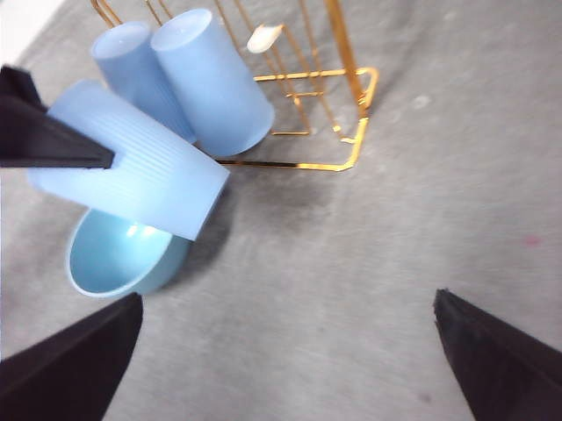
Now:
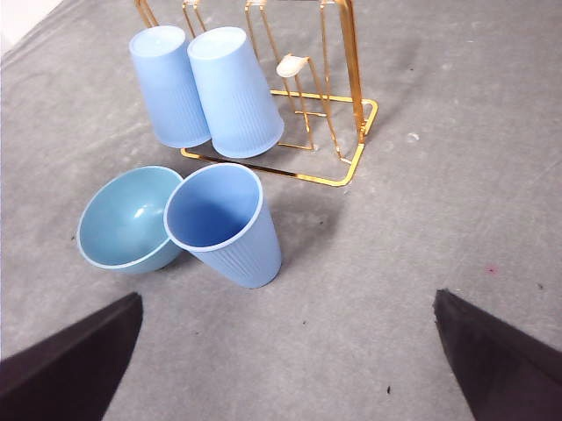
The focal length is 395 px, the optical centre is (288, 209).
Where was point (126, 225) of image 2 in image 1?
[119, 246]
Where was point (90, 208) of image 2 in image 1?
[78, 232]
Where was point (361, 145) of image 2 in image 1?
[364, 119]
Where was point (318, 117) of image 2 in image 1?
[311, 97]
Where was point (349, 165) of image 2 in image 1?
[353, 144]
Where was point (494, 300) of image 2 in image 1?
[543, 278]
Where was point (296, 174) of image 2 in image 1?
[295, 164]
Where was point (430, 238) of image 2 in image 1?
[455, 213]
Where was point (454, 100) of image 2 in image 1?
[463, 52]
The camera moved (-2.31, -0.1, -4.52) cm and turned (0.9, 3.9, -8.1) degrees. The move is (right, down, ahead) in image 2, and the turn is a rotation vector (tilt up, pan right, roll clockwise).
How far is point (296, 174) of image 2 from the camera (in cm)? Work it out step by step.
In image 1: (295, 164)
Lens distortion: small
Corrected for the turn = (295, 164) rotated by (-0.9, -3.9, 8.1) degrees = (274, 170)
Parallax in x = 274 - 296 = -22 px
Pixels from centre = 274 - 288 = -14 px
Depth = (focal length · move right - pixels from centre · move ahead) / parallax = (395 · (-2.31) - (-14) · (-4.52)) / (-22) = (-912.45 - 63.28) / (-22) = -975.73 / (-22) = 44.4 cm
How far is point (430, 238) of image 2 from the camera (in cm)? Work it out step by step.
In image 1: (455, 213)
Lens distortion: small
Corrected for the turn = (455, 213) rotated by (-0.9, -3.9, 8.1) degrees = (422, 240)
Parallax in x = 422 - 430 = -8 px, too small to triangulate
Depth ≈ 36.4 cm
